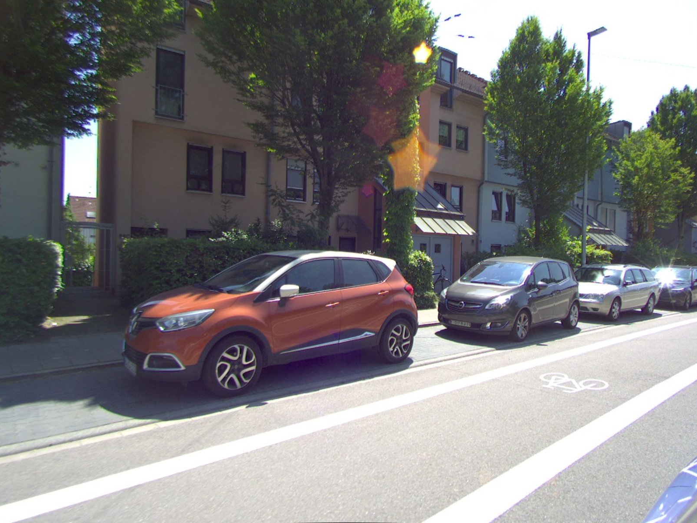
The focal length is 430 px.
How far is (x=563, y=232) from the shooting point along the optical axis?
18.2 m

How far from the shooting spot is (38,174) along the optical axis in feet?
37.9

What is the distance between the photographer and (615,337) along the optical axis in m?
8.96

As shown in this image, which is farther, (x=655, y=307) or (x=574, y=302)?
(x=655, y=307)

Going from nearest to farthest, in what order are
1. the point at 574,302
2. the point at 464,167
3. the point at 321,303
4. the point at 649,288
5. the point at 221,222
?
the point at 321,303 → the point at 574,302 → the point at 221,222 → the point at 649,288 → the point at 464,167

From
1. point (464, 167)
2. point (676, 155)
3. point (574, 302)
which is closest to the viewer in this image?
point (574, 302)

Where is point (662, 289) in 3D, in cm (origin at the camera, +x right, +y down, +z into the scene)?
(1095, 92, 1509)

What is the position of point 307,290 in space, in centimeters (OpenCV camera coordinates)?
(-49, 33, 523)

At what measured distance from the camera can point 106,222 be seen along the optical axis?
42.3 feet

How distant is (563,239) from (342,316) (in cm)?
1537

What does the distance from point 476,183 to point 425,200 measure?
609 cm

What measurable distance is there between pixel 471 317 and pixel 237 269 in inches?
183

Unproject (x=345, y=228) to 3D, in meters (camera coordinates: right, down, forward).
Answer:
(-0.13, -1.29, 17.21)

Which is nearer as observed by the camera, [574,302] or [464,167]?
[574,302]

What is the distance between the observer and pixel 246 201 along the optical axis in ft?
49.2

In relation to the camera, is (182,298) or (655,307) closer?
(182,298)

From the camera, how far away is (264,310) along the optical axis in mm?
4931

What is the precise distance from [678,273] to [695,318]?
631 centimetres

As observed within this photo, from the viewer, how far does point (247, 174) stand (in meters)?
15.0

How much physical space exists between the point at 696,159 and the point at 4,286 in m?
34.7

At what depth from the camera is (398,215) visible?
11807mm

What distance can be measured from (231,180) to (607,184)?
24411 millimetres

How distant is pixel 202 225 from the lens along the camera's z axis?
46.6 feet
